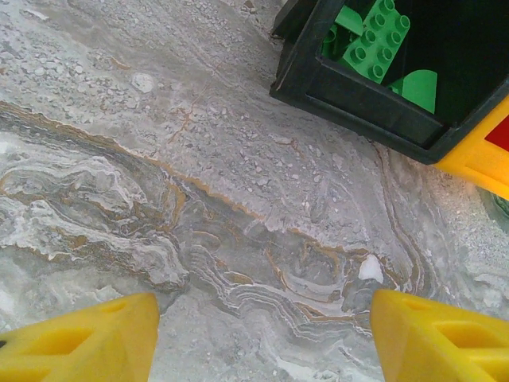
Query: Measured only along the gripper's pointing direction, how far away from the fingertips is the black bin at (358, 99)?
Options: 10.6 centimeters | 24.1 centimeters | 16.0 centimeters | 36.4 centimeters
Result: 10.6 centimeters
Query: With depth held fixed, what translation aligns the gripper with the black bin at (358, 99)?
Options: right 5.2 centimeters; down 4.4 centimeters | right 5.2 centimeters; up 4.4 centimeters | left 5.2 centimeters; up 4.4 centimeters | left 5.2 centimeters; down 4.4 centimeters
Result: right 5.2 centimeters; up 4.4 centimeters
